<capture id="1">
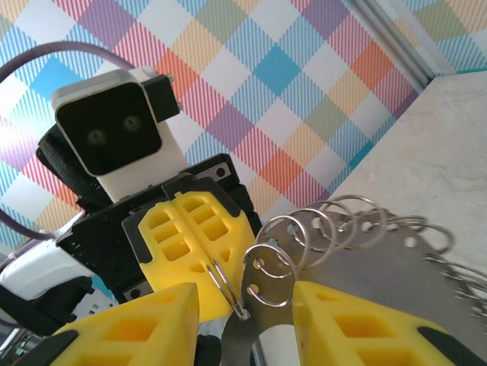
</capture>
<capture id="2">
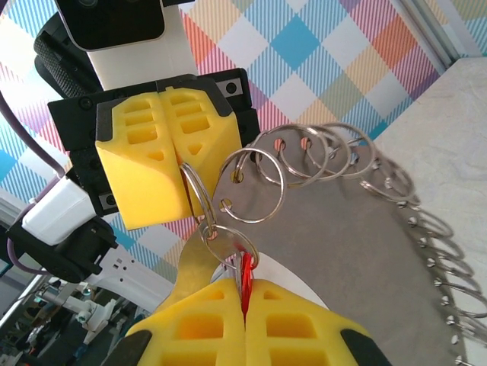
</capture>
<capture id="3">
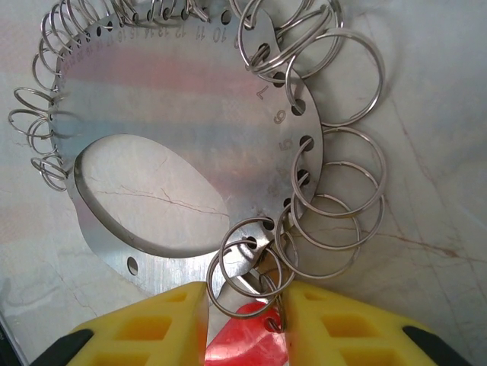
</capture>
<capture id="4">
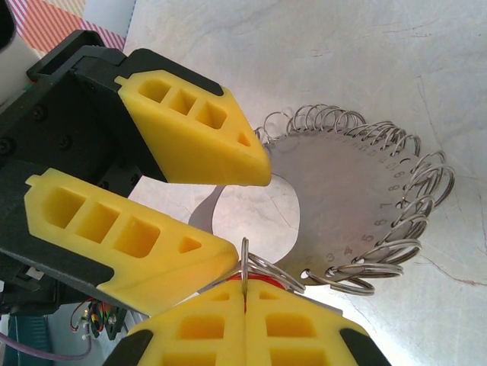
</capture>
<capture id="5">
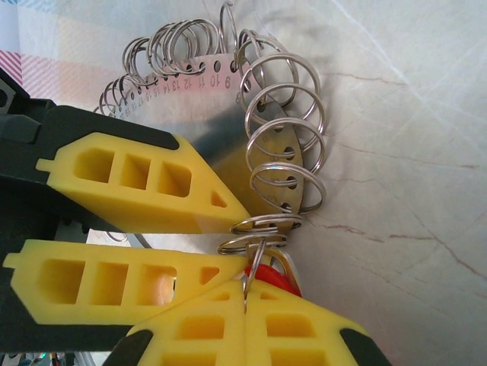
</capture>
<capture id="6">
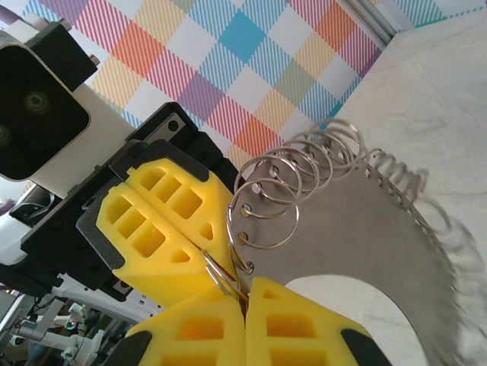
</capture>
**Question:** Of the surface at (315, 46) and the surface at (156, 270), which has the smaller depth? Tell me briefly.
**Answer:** The surface at (156, 270).

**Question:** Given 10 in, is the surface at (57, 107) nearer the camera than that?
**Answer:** yes

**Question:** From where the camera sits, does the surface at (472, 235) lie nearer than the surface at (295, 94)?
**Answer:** yes

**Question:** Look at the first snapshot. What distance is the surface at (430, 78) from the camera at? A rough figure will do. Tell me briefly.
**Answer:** 29 in.

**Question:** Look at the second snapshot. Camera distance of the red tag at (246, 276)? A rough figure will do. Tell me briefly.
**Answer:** The red tag at (246, 276) sits about 3 in away.

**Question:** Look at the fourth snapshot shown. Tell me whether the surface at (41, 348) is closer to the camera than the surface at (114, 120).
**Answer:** no

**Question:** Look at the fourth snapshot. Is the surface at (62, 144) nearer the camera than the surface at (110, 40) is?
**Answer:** yes

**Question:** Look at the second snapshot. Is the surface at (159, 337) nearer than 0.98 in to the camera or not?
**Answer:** no

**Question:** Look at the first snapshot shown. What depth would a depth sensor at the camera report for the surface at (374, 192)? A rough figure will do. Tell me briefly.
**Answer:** About 25 in.

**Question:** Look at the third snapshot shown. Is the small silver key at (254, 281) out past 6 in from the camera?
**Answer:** no

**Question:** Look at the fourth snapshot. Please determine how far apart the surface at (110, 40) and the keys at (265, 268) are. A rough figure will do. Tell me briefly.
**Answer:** It comes to 27 in.

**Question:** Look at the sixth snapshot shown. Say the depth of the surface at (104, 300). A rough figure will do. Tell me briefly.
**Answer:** Looks like 18 in.

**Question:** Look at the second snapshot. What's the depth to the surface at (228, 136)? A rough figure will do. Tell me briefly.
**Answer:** Around 4 in.

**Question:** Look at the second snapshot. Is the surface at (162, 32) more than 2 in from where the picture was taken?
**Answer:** yes

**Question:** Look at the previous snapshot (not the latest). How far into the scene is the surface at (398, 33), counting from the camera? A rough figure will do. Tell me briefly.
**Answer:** Approximately 3 in.

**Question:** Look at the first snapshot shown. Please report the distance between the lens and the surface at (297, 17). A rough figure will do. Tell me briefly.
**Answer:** Maybe 27 in.

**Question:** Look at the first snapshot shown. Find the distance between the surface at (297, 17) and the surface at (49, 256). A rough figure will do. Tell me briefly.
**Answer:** roughly 27 in

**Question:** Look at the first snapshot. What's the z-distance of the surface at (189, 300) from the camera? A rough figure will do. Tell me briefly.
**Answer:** 3 in or so.

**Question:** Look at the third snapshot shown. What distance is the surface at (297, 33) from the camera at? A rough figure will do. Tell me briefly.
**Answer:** 3 in or so.

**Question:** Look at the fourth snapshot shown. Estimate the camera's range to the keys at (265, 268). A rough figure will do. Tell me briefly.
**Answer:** Somewhere near 4 in.

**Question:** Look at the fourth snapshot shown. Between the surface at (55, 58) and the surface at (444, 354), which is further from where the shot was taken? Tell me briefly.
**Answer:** The surface at (444, 354), I'd say.

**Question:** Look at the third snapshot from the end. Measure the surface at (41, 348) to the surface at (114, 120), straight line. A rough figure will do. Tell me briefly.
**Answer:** I'd say 31 in.

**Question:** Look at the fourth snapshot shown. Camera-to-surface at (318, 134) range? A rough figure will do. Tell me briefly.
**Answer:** Depth: 8 in.

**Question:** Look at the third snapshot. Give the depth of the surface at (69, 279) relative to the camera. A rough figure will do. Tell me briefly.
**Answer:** Around 8 in.

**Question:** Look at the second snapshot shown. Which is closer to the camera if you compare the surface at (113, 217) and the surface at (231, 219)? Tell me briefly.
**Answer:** It looks like the surface at (231, 219) is nearer.

